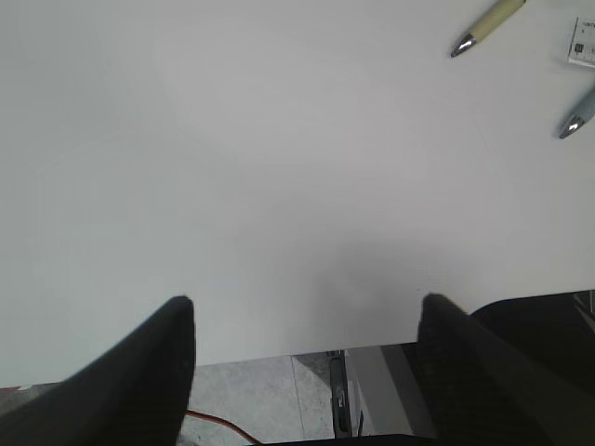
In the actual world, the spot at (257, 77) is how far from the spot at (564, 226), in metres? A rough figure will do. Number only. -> 0.24
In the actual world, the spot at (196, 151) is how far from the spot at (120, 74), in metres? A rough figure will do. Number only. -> 0.07
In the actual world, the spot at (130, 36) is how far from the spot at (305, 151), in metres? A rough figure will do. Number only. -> 0.14
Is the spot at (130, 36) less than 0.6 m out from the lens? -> yep
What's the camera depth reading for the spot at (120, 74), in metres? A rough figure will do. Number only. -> 0.31
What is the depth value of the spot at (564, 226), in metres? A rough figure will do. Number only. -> 0.32
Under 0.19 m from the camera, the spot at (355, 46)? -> nope
